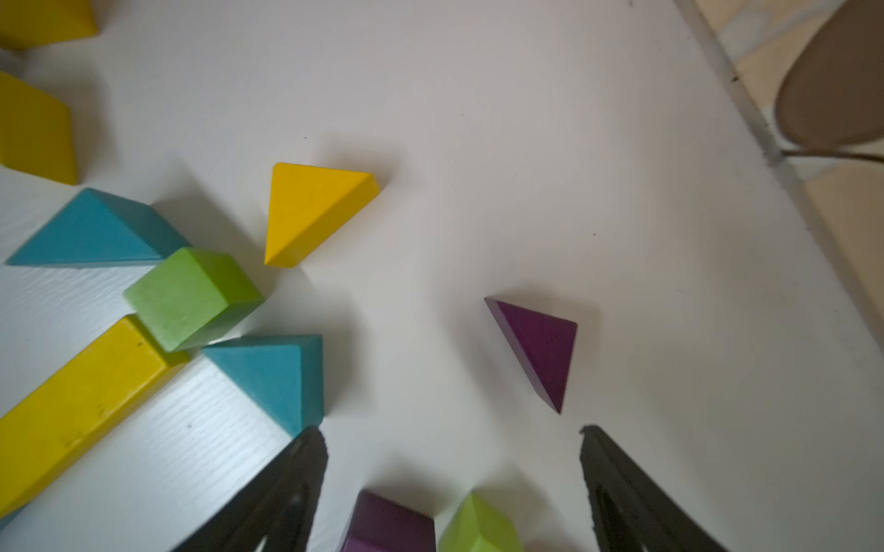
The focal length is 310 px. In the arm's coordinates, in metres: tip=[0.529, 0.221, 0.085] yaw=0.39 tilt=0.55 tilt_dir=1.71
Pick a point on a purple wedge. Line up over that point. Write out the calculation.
Purple wedge: at (535, 351)
Where the gripper would land: (429, 382)
Offset right in the image ~ 0.047 m
Offset up in the image ~ 0.020 m
Image right, in the arm's axes = (cos(yaw), sin(yaw)) = (cos(0.39), sin(0.39)) = (0.925, 0.380)
Image up, in the arm's axes = (-sin(yaw), cos(yaw)) = (-0.380, 0.925)
Move = offset right * image right + offset up * image up = 0.047 * (0.925, 0.380) + 0.020 * (-0.380, 0.925) = (0.036, 0.036) m
Goal = tip + move = (0.529, 0.221) + (0.036, 0.036) = (0.565, 0.257) m
Length of the move = sqrt(0.036**2 + 0.036**2) = 0.051 m
Lined up before the move (within 0.02 m)? 0.051 >= 0.02, so no
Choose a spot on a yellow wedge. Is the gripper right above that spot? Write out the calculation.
Yellow wedge: at (311, 210)
Where the gripper would land: (429, 382)
Offset right in the image ~ -0.056 m
Offset up in the image ~ 0.078 m
Image right, in the arm's axes = (cos(yaw), sin(yaw)) = (cos(0.39), sin(0.39)) = (0.925, 0.380)
Image up, in the arm's axes = (-sin(yaw), cos(yaw)) = (-0.380, 0.925)
Move = offset right * image right + offset up * image up = -0.056 * (0.925, 0.380) + 0.078 * (-0.380, 0.925) = (-0.081, 0.051) m
Goal = tip + move = (0.529, 0.221) + (-0.081, 0.051) = (0.448, 0.272) m
Length of the move = sqrt((-0.081)**2 + 0.051**2) = 0.096 m
Lined up (within 0.02 m)? 0.096 >= 0.02, so no
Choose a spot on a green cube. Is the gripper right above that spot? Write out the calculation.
Green cube: at (191, 296)
Where the gripper would land: (429, 382)
Offset right in the image ~ -0.103 m
Offset up in the image ~ 0.042 m
Image right, in the arm's axes = (cos(yaw), sin(yaw)) = (cos(0.39), sin(0.39)) = (0.925, 0.380)
Image up, in the arm's axes = (-sin(yaw), cos(yaw)) = (-0.380, 0.925)
Move = offset right * image right + offset up * image up = -0.103 * (0.925, 0.380) + 0.042 * (-0.380, 0.925) = (-0.111, 0.000) m
Goal = tip + move = (0.529, 0.221) + (-0.111, 0.000) = (0.418, 0.221) m
Length of the move = sqrt((-0.111)**2 + 0.000**2) = 0.111 m
Lined up (within 0.02 m)? 0.111 >= 0.02, so no
